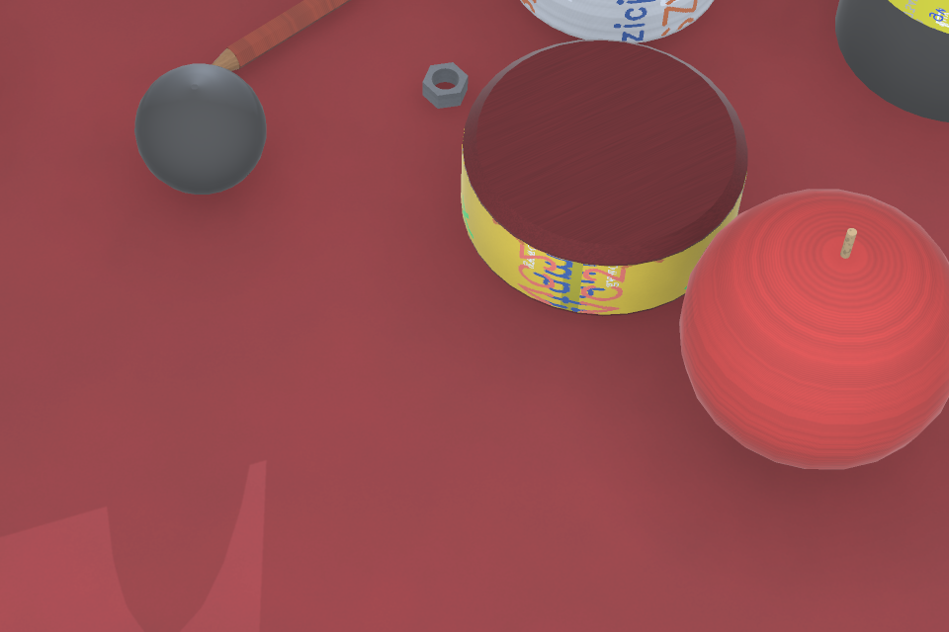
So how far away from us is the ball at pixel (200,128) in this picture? 22.7 in
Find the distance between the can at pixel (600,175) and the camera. 22.4 in
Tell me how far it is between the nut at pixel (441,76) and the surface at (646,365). 4.9 in
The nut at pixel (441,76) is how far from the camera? 24.9 in
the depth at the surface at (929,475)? 22.0 in
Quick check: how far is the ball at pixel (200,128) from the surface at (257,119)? 0.8 in
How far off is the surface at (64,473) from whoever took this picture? 21.7 in
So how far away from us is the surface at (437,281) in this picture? 23.3 in
